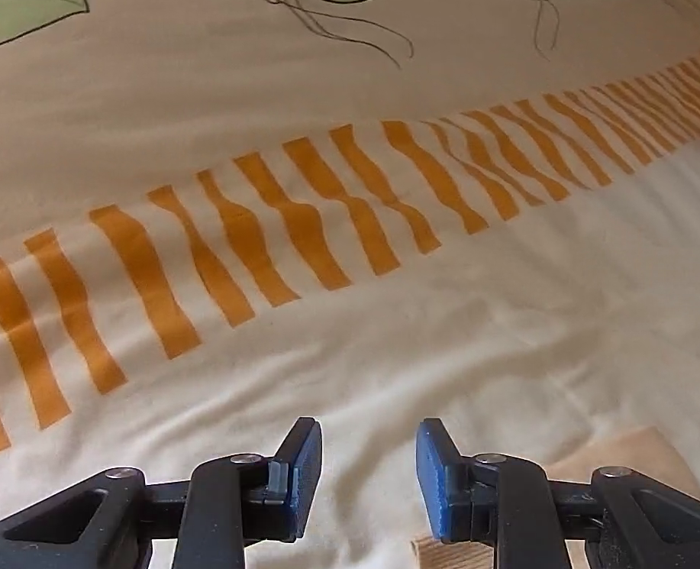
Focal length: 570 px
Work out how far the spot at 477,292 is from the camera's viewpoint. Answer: 29.0 cm
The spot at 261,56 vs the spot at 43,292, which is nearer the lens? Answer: the spot at 43,292
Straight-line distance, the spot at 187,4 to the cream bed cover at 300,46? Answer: 7.8 cm
